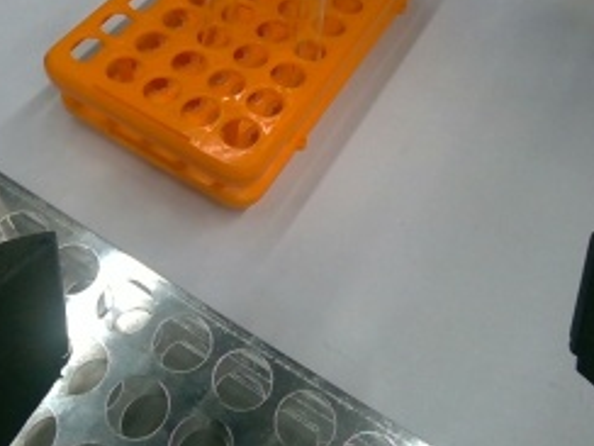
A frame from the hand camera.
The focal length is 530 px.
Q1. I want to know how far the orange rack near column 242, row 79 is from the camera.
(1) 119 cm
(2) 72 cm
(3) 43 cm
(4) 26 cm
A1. (4) 26 cm

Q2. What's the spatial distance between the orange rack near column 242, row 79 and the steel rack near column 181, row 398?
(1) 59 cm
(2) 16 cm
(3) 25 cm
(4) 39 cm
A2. (2) 16 cm

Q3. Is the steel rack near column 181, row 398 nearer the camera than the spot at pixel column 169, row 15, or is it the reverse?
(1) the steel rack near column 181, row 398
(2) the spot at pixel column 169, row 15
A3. (1) the steel rack near column 181, row 398

